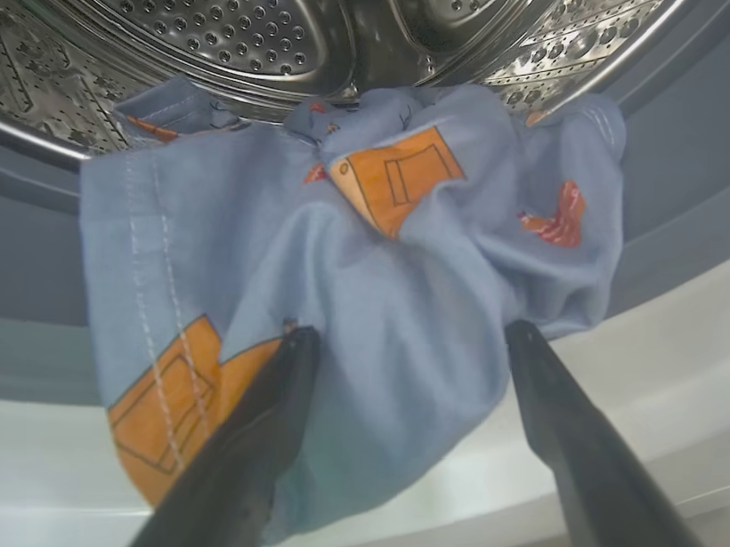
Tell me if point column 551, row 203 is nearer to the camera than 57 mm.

nope

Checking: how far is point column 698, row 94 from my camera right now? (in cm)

11.6 cm

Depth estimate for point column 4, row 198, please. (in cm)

12.6 cm

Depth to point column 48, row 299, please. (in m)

0.109 m

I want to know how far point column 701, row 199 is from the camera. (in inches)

4.0 in

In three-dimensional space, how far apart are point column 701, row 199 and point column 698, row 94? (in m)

0.037 m

